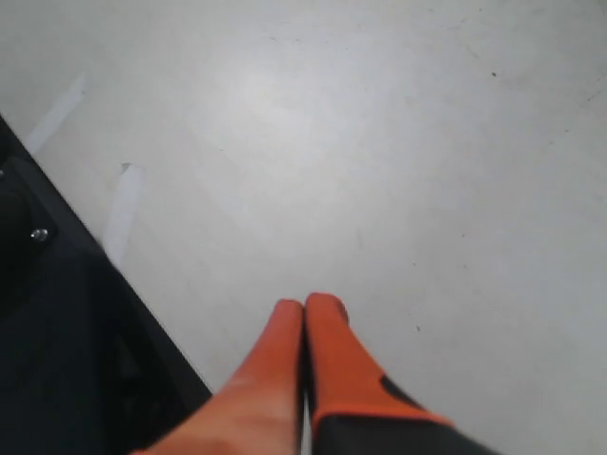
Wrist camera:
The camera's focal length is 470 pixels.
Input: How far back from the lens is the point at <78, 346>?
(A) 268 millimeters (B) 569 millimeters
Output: (A)
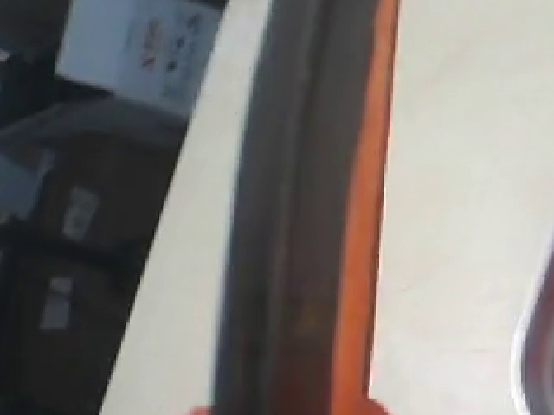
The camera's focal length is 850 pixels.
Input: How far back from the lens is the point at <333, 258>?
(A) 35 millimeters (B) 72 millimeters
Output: (B)
